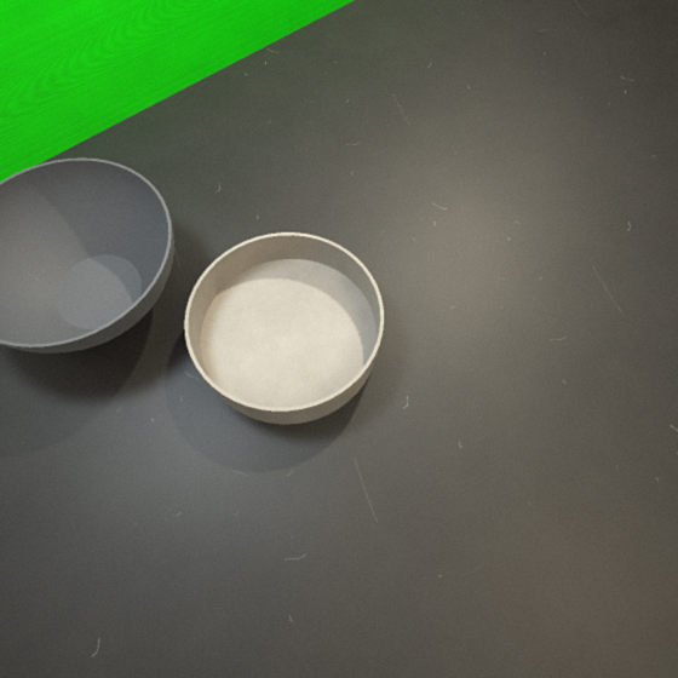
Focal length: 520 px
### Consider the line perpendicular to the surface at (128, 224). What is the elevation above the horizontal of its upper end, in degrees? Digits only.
40

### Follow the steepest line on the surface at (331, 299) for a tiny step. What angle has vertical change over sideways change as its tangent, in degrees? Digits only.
0

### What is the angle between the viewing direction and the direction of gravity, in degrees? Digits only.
24

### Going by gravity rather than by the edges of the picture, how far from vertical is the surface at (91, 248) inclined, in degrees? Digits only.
49

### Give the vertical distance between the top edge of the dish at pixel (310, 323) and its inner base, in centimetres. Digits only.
3.2

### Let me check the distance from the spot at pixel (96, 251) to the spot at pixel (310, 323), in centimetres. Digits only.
19.2

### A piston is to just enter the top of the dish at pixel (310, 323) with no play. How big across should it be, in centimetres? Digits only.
13.6

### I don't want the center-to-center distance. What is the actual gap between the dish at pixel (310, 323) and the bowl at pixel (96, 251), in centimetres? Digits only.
1.9

